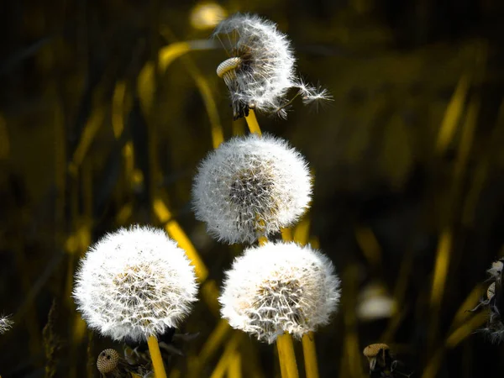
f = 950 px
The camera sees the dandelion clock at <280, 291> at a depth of 13 inches.
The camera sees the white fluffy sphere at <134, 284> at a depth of 14 inches.
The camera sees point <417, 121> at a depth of 20 inches.
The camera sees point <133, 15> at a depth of 20 inches.
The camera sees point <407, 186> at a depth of 19 inches.
